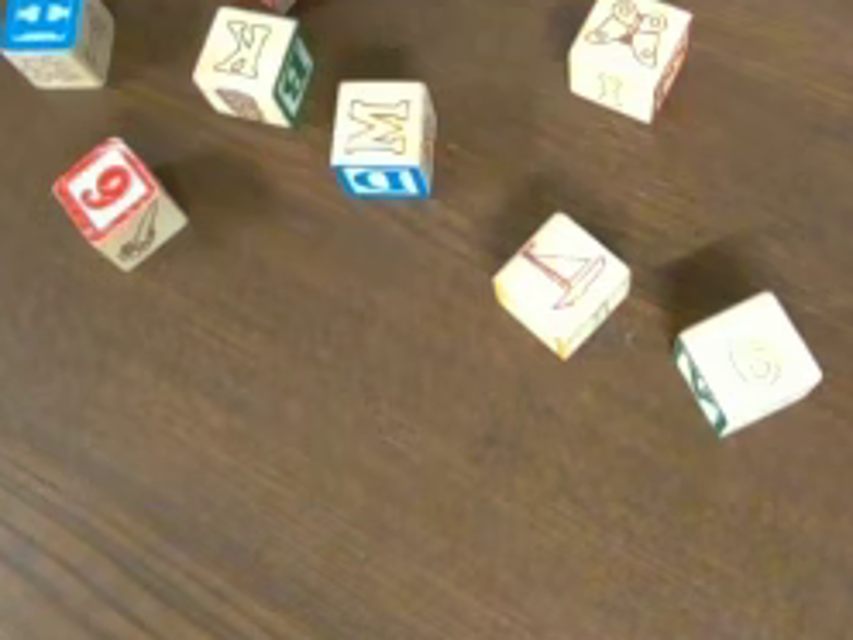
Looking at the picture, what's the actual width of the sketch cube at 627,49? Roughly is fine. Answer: ~3 centimetres
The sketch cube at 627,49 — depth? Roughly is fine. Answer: ~37 centimetres
